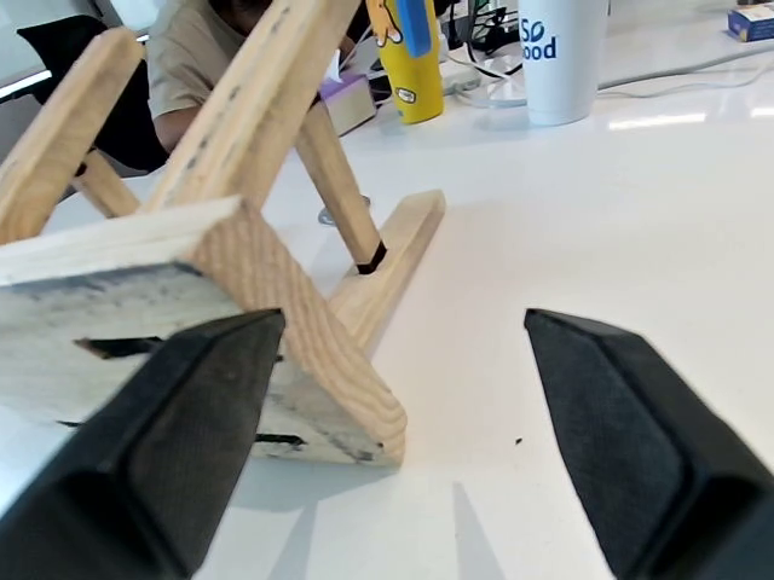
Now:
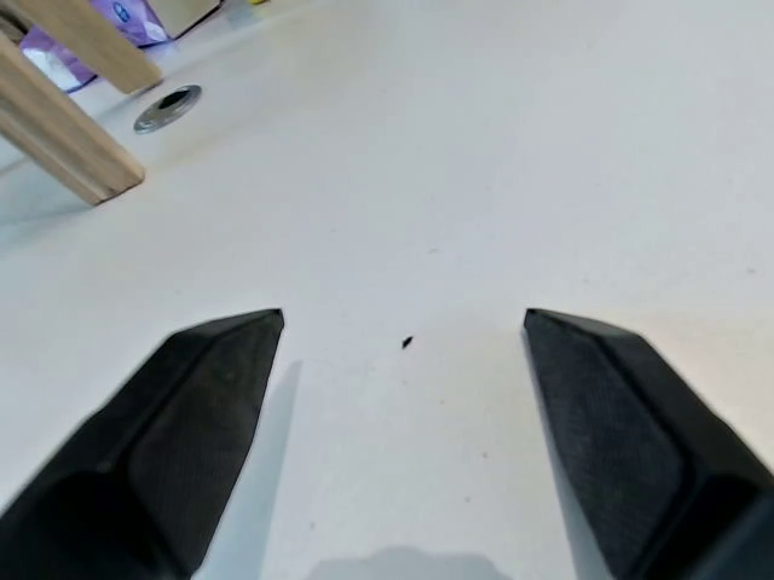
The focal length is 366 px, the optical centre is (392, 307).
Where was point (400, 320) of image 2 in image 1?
[514, 422]
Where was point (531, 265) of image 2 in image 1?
hidden
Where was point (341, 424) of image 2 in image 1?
[473, 480]
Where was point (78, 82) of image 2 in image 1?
hidden
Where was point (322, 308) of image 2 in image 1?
[459, 399]
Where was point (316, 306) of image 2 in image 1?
[455, 396]
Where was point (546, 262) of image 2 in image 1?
hidden
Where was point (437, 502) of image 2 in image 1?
[533, 541]
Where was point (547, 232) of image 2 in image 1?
hidden
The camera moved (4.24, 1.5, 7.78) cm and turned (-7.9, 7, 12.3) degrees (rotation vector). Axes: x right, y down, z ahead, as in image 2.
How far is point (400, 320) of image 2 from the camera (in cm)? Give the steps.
Match in image 1: (514, 422)
Lens distortion: small
Without the rotation = (514, 422) rotated by (7.9, -7, -12.3) degrees = (479, 344)
Parallax in x = 479 − 400 = 79 px
Pixels from centre = 479 − 392 = 87 px
Depth = (focal length × move right − pixels from centre × move ahead) ÷ parallax = (366 × 4.24 − 87 × 7.78) ÷ 79 = (1551.84 − 676.86) ÷ 79 = 874.98 ÷ 79 = 11.1 cm
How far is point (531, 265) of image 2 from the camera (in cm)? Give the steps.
Match in image 1: hidden, so can't triangulate
Estimated depth ≈ 11.1 cm
